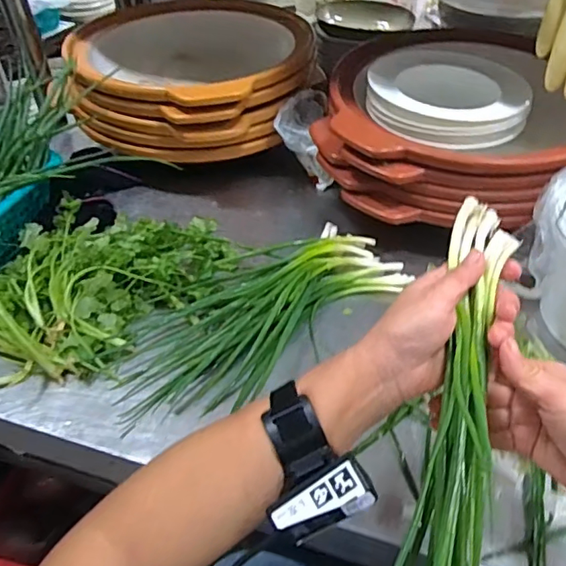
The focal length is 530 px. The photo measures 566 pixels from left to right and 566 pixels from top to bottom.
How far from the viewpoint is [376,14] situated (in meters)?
1.142

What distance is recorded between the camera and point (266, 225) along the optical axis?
2.526ft

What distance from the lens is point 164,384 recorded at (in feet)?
1.757

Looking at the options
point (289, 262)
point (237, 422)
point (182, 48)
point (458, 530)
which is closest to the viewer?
point (458, 530)

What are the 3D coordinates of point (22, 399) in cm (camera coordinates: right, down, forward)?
(-24.6, 11.2, 53.1)

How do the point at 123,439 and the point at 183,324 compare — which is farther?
the point at 183,324

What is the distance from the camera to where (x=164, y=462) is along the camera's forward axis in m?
0.372

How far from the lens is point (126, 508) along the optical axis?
0.351 m

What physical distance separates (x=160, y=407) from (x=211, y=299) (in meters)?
0.145

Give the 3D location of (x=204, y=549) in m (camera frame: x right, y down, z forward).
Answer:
(-0.051, 0.178, 0.355)

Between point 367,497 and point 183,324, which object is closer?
point 367,497

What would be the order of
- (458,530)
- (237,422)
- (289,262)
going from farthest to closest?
1. (289,262)
2. (237,422)
3. (458,530)

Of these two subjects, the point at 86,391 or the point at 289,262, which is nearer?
the point at 86,391

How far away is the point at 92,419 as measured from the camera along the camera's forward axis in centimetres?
51.0

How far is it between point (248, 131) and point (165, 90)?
0.394 feet

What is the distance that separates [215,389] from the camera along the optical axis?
53.0 cm

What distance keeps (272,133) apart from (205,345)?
354mm

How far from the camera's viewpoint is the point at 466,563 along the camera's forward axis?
0.299 m

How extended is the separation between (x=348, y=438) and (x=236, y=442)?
0.080 m

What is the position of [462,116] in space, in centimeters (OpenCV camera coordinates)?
(22.5, -20.8, 64.8)

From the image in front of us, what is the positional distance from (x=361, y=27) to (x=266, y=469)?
3.353 ft

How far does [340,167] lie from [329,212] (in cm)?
12.0

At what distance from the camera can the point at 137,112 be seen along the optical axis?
70.9 centimetres
